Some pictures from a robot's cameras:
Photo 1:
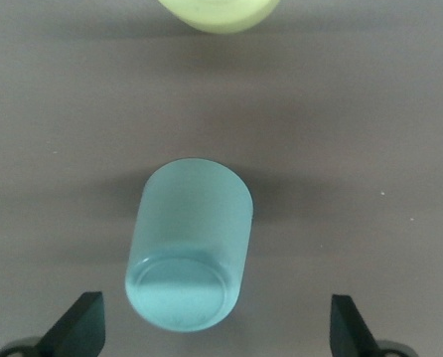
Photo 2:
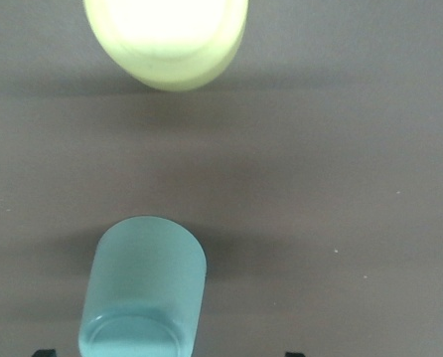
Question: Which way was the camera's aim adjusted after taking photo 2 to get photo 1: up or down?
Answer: down

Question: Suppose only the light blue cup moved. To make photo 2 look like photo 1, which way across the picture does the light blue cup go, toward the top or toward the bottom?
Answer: toward the top

